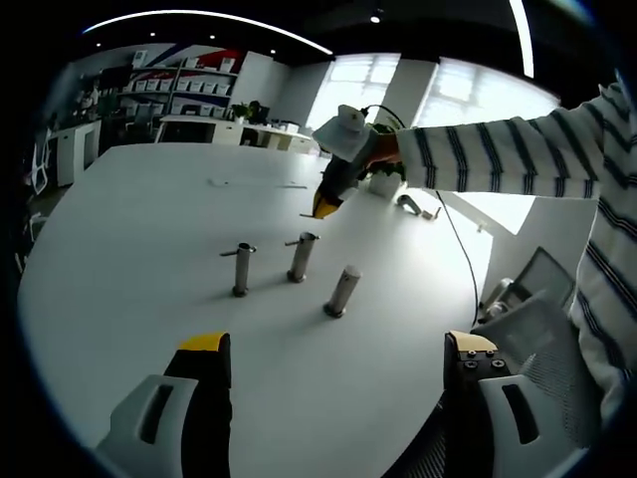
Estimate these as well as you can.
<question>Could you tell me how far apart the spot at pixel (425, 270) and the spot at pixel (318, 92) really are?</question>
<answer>Roughly 4531 millimetres</answer>
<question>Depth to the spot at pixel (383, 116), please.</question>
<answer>Roughly 2570 millimetres</answer>
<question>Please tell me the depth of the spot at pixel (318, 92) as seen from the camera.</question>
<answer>Roughly 3581 millimetres</answer>
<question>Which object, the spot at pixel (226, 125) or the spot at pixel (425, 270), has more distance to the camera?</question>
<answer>The spot at pixel (226, 125)</answer>
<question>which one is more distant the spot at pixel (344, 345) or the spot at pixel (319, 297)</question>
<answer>The spot at pixel (319, 297)</answer>
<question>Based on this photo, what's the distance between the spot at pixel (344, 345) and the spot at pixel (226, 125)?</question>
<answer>Roughly 2981 millimetres</answer>
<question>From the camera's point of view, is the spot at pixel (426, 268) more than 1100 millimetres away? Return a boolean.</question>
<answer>False</answer>
